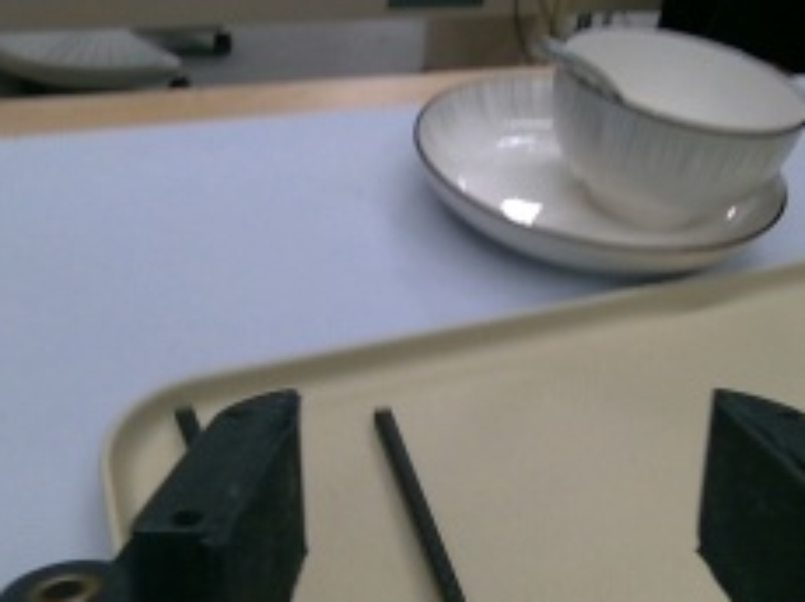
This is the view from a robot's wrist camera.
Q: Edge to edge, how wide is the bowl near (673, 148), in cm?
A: 10.2 cm
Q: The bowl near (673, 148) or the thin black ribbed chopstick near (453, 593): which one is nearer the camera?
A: The thin black ribbed chopstick
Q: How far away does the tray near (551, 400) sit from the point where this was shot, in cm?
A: 27.5 cm
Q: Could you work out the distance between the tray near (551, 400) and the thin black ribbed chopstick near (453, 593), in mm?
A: 93 mm
